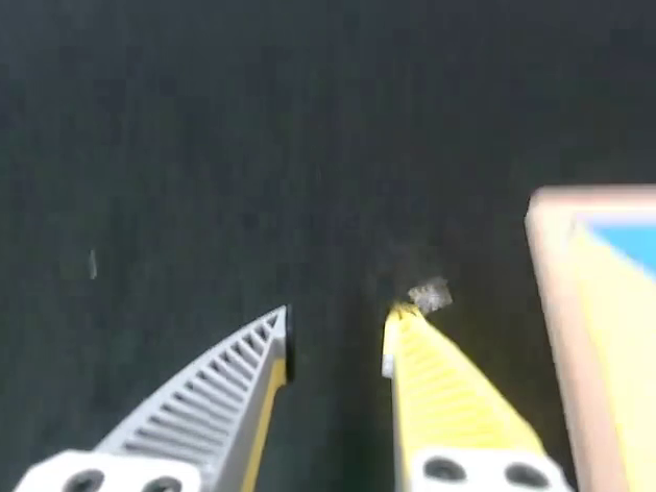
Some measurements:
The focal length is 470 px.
Input: depth of the spot at (600, 48)
Output: 8in
Input: Given the spot at (141, 168) and the spot at (468, 417), return the one farther from the camera.
Output: the spot at (141, 168)
Input: What distance separates the spot at (209, 46) from the camera?
Output: 8in
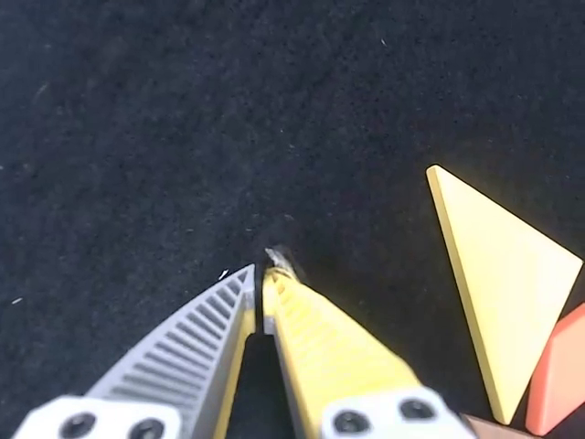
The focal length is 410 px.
Input: depth of the spot at (197, 246)
Output: 6in
Input: Given the spot at (468, 372) and the spot at (377, 378), return the one farther from the camera.
Output: the spot at (468, 372)
Input: What distance separates the spot at (88, 69) from the camera?
Output: 6in
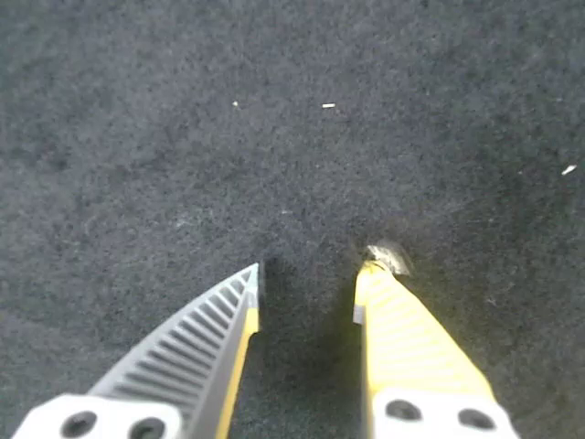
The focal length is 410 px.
Input: depth of the spot at (42, 48)
Output: 4in
Input: What distance separates the spot at (172, 16) from the camera?
Output: 4in
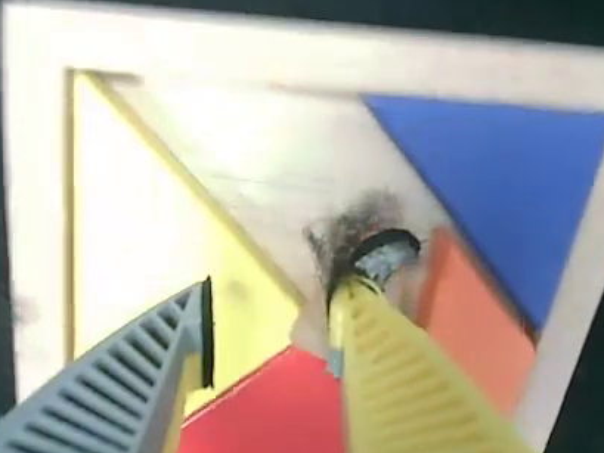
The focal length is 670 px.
Input: depth of the spot at (53, 413)
Output: 4in
Input: What distance separates the spot at (443, 438) from the camera?
Output: 4in
